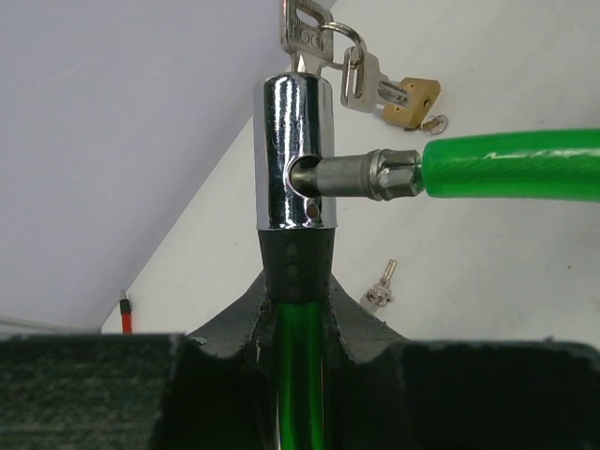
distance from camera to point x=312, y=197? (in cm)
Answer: 9.7
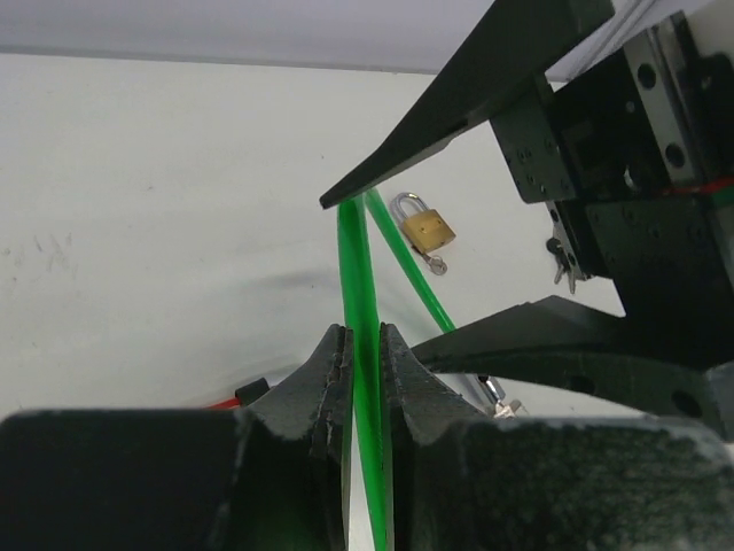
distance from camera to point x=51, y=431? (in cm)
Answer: 3.3
